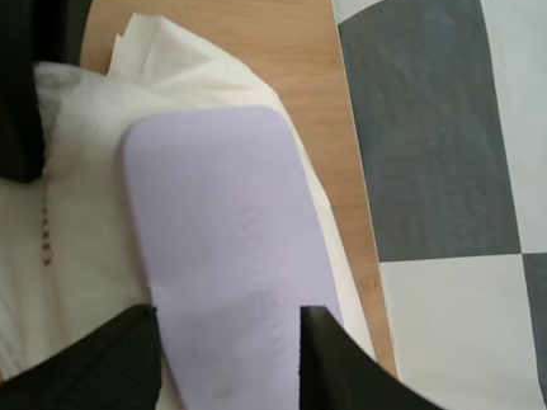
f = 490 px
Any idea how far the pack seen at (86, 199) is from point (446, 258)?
around 215 mm

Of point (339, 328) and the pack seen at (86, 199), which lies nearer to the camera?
point (339, 328)

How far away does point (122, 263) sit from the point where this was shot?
around 131 mm

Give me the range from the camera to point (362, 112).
around 308 mm

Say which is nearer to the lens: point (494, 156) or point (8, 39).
point (8, 39)

